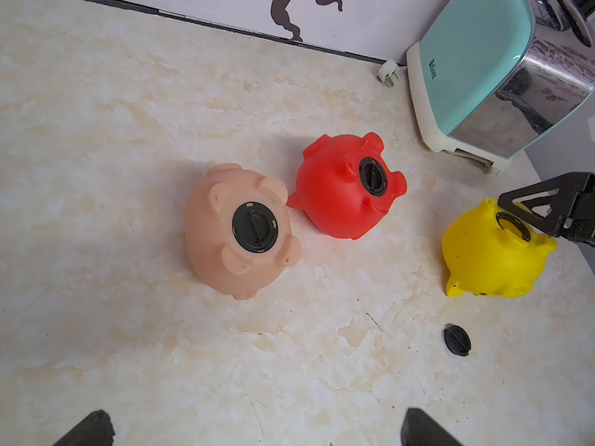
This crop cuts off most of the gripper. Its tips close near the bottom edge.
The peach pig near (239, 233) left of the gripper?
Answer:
Yes
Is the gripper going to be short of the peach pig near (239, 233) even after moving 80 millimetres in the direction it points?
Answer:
Yes
